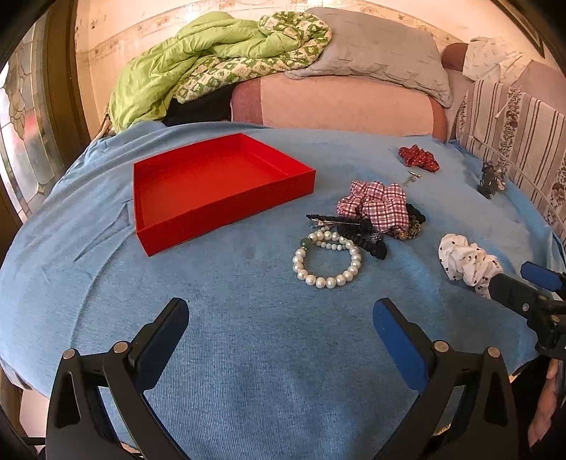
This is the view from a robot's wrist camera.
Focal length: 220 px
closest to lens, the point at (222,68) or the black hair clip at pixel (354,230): the black hair clip at pixel (354,230)
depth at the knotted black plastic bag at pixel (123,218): not visible
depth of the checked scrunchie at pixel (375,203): 21 centimetres
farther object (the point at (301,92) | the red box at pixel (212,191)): the point at (301,92)
